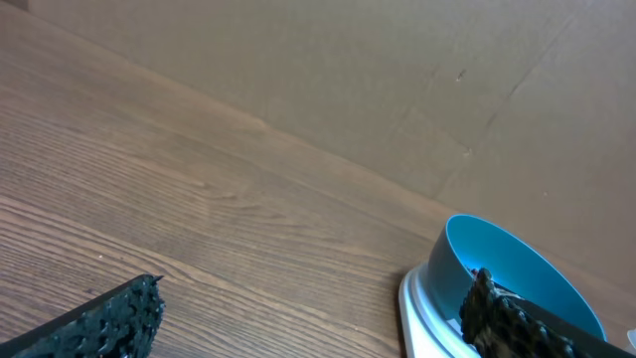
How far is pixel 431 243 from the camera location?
514 millimetres

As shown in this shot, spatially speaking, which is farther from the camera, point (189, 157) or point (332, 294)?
point (189, 157)

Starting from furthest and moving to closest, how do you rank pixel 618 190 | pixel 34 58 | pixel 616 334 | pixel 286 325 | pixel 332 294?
pixel 618 190
pixel 616 334
pixel 34 58
pixel 332 294
pixel 286 325

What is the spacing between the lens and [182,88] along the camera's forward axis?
57.1 centimetres

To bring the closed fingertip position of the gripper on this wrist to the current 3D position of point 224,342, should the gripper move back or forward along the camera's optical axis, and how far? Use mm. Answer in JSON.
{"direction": "forward", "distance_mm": 150}

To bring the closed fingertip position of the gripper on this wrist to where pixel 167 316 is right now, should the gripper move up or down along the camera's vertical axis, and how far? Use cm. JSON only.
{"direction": "down", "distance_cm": 6.9}

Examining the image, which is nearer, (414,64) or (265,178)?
(265,178)

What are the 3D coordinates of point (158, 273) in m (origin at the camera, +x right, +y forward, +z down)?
(-0.133, 0.267, 0.078)

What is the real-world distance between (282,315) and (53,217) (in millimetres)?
211

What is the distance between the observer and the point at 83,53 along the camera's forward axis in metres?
0.516

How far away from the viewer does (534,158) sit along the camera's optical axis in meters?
0.622

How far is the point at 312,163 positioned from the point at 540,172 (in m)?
0.457

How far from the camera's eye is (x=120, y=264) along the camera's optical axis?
259 mm

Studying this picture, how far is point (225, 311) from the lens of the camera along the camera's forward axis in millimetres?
266

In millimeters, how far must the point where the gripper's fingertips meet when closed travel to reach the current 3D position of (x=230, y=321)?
198

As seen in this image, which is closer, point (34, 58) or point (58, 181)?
point (58, 181)

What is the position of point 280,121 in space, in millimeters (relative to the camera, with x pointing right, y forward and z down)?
(-73, 615, -111)

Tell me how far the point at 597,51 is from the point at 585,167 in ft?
0.723

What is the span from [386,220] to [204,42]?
43.0 centimetres

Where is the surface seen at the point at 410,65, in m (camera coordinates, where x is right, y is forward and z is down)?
(0.158, 0.554, -0.198)

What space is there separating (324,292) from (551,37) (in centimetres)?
54.6

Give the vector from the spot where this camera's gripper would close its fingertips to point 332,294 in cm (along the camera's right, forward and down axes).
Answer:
(1.5, 23.8, 8.5)

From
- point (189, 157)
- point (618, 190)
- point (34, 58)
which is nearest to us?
point (189, 157)

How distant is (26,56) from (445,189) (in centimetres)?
72.3

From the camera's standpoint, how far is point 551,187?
2.128 ft

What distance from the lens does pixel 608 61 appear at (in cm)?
53.3

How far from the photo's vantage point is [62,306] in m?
0.216
